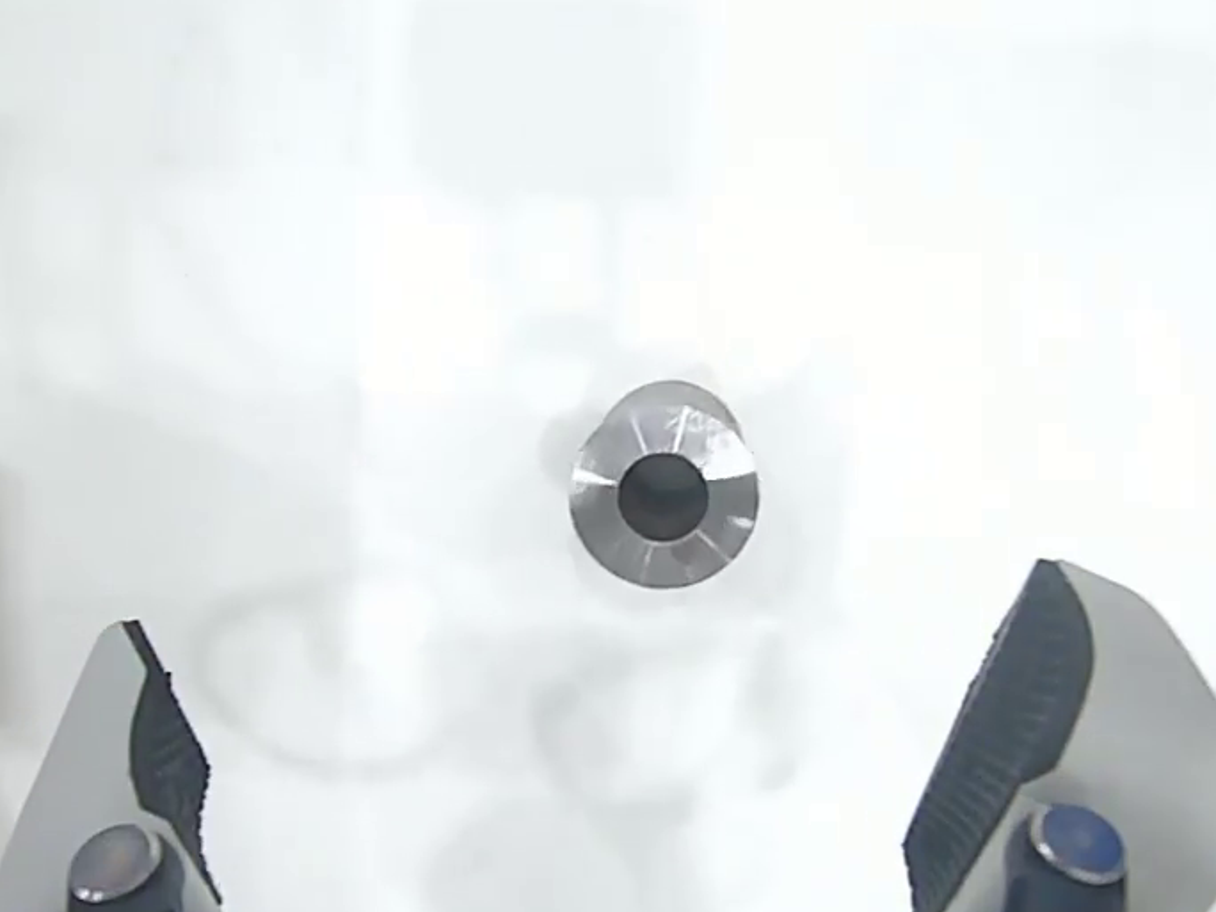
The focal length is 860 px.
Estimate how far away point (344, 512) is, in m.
0.235
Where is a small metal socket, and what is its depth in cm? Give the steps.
Pixel: (662, 488)
Opposite edges: (604, 565), (732, 412)
Span in the image = √((732 − 604)² + (565 − 412)²) = 199 px
Physical span ≈ 4.1 cm
Depth = focal length × physical span / span in the image = 860 × 4.1 / 199 = 17.7 cm
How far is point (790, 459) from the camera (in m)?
0.218
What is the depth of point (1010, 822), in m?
0.079
